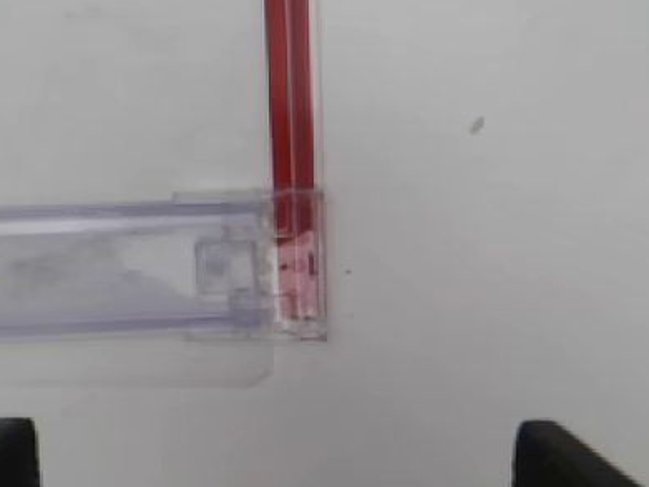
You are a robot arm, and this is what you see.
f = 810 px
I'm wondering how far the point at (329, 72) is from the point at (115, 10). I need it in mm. 51
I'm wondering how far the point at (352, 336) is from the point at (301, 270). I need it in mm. 23
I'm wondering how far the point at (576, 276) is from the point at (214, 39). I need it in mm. 108
